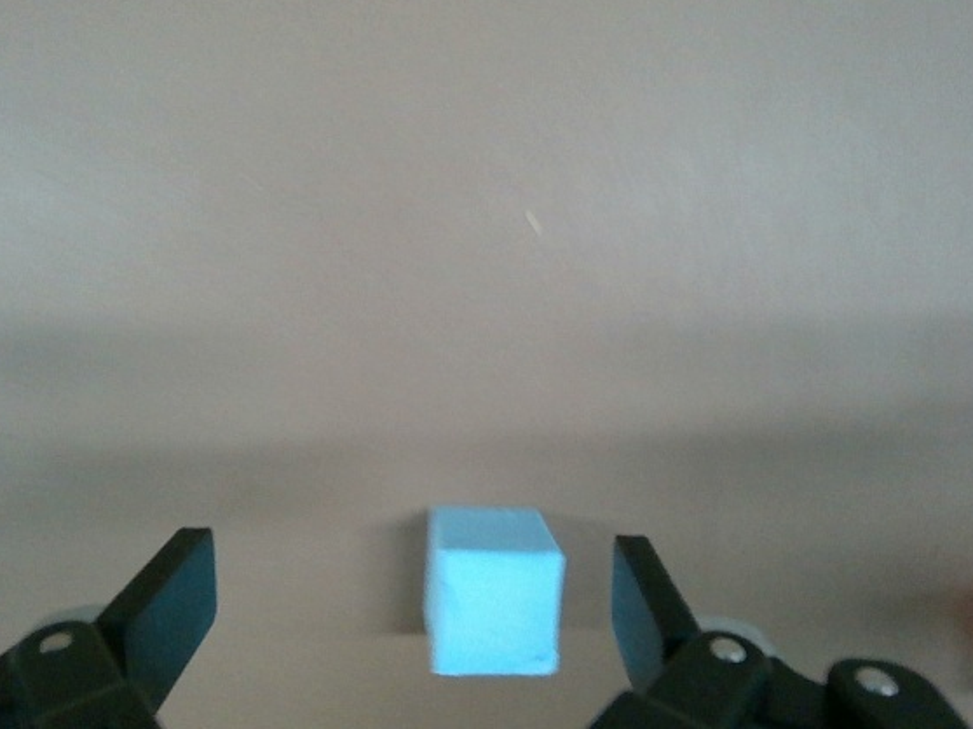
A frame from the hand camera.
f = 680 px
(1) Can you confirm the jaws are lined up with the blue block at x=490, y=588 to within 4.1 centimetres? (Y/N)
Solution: N
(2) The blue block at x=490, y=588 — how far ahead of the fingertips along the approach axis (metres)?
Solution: 0.140 metres from the fingertips.
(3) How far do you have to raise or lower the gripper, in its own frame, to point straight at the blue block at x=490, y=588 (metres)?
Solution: It's 0.075 metres down.
